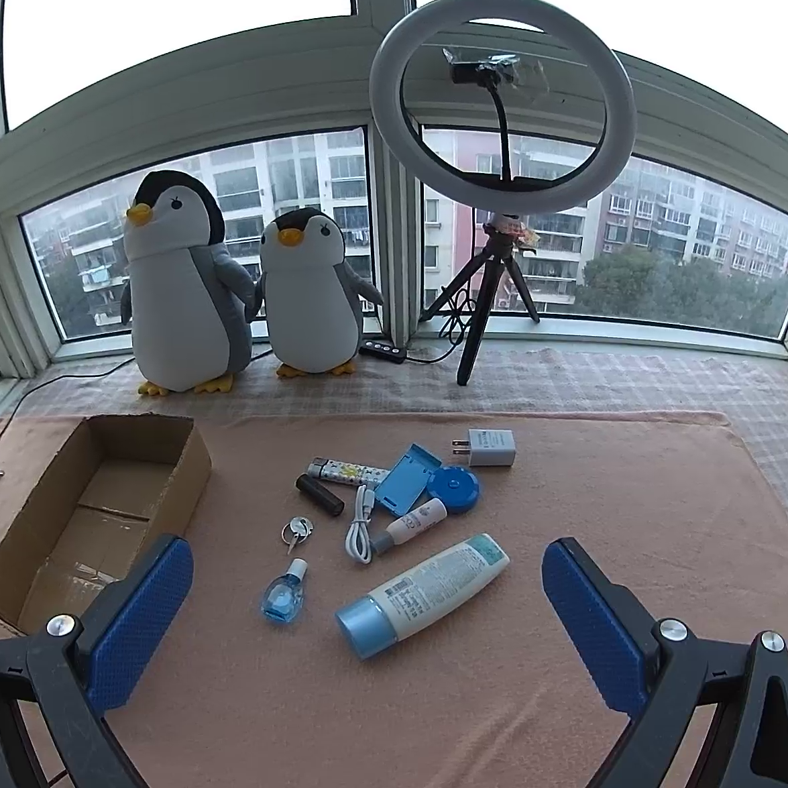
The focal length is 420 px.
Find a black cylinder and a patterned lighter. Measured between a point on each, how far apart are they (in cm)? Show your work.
Black cylinder: at (319, 494), depth ≈ 37.8 cm
Patterned lighter: at (348, 469), depth ≈ 40.4 cm
Offset across the image ≈ 3.3 cm
Depth offset = 40.4 − 37.8 = 2.6 cm
Total distance = √(offset across the image² + depth offset²) = √(3.3² + 2.6²) = 4.2 cm
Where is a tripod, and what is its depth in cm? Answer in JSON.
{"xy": [502, 107], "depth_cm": 31.6}
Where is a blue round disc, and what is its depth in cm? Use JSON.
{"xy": [454, 488], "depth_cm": 37.5}
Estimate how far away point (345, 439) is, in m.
0.451
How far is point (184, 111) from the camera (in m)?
0.369
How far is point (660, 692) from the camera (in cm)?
4.5
